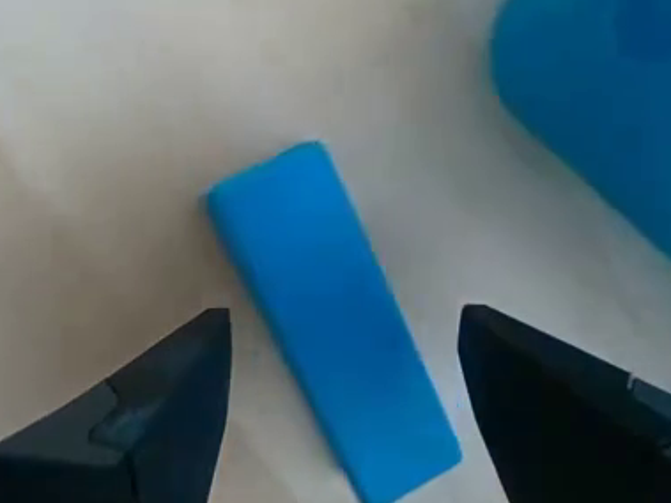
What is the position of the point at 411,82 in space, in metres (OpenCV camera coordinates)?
(0.017, -0.039, 0.136)

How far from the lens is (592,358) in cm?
8.7

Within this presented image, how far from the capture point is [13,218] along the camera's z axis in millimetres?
116

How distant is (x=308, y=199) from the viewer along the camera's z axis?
0.119 metres

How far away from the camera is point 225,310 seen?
0.108 meters

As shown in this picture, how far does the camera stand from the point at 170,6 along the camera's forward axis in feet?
0.396

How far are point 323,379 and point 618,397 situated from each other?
0.060 meters

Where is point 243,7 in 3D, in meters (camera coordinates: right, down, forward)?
(-0.020, -0.053, 0.125)

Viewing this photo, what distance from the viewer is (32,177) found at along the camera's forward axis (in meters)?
0.116

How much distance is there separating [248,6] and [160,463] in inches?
3.82

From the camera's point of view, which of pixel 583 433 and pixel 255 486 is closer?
pixel 583 433

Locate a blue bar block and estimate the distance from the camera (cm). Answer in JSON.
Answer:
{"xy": [331, 351], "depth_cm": 12.2}

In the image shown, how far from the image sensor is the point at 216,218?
0.383 feet

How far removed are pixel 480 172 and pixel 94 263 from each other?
9.2 centimetres

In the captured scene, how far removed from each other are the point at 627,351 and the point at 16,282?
15.0 cm

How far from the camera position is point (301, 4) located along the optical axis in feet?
0.420

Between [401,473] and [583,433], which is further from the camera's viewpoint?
[401,473]
